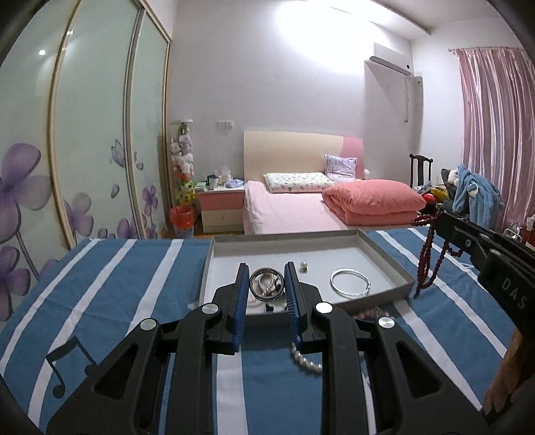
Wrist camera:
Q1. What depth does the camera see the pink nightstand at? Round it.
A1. ~205 cm

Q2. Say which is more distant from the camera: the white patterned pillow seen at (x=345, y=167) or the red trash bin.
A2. The white patterned pillow

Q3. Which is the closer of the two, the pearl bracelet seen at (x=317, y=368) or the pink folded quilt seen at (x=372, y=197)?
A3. The pearl bracelet

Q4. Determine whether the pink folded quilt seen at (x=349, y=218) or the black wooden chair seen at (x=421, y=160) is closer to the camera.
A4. The pink folded quilt

